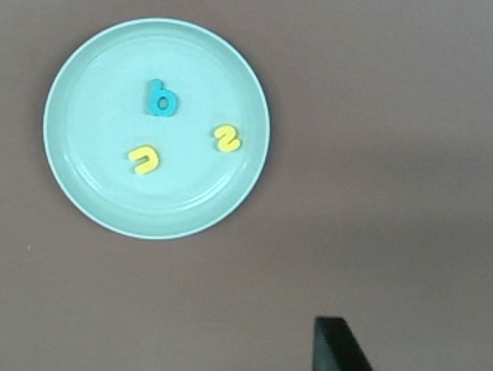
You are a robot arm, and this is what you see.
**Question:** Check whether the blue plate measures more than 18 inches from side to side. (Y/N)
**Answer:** N

